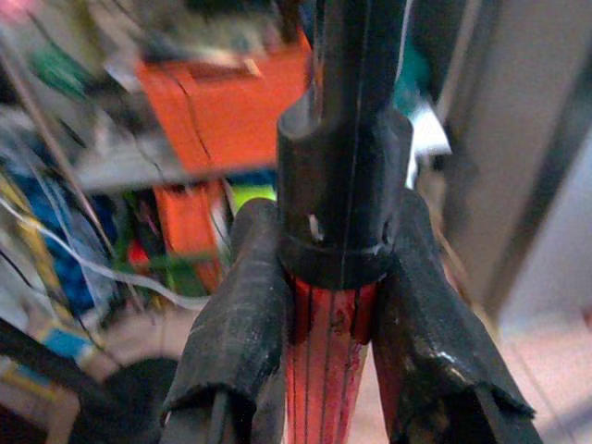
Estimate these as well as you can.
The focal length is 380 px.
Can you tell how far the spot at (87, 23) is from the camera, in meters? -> The spot at (87, 23) is at a depth of 0.859 m.
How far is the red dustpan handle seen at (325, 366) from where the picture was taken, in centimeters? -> Along the camera's viewing axis, the red dustpan handle seen at (325, 366) is 8.7 cm out.
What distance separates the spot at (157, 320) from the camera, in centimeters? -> The camera sees the spot at (157, 320) at a depth of 104.7 cm.
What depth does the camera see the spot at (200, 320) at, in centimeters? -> The range from the camera to the spot at (200, 320) is 6.4 cm.
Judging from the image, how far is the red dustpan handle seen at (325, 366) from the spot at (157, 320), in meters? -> The distance of the red dustpan handle seen at (325, 366) from the spot at (157, 320) is about 1.067 m.
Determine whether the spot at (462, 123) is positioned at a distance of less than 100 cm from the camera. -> Yes.
